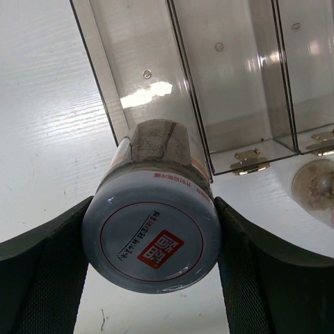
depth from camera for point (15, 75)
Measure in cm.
29.4 cm, roughly.
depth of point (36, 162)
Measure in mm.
I'd estimate 322 mm.
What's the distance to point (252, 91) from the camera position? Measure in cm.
Roughly 29.3 cm from the viewpoint.
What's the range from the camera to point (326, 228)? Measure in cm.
Around 33.8 cm.
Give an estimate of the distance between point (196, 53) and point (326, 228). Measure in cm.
Roughly 26.3 cm in a straight line.
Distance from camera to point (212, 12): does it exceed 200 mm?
Yes
